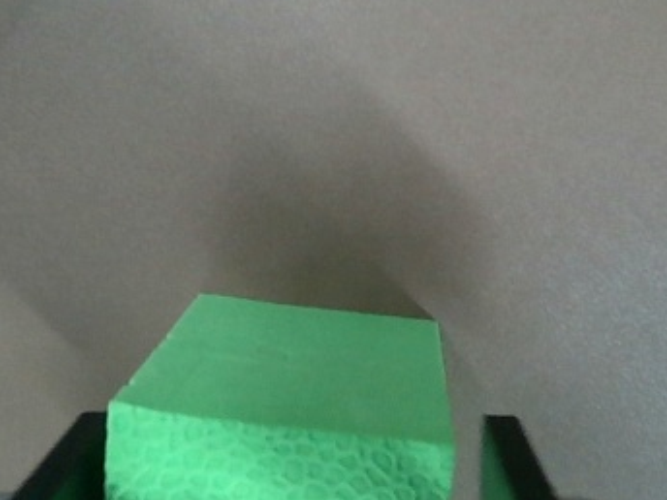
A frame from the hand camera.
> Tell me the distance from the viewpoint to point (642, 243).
Close to 18.0 centimetres.
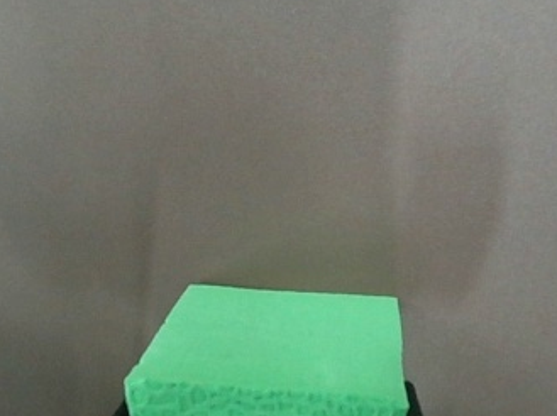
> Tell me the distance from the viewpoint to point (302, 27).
Close to 17.5 centimetres.
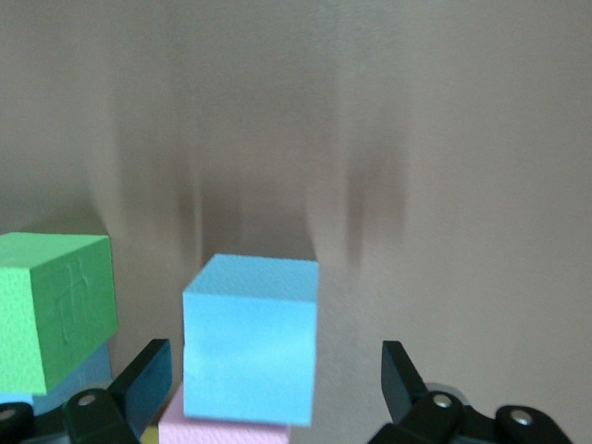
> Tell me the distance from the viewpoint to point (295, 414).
Close to 15.4 centimetres.
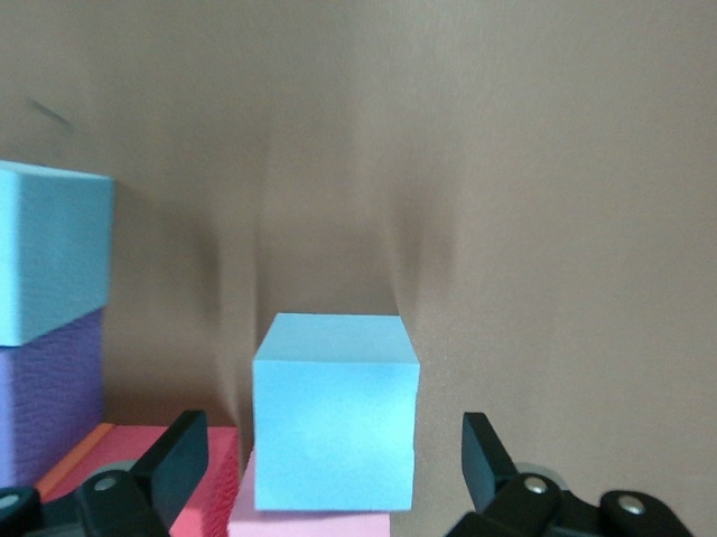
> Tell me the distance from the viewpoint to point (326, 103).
Close to 19.1 centimetres.
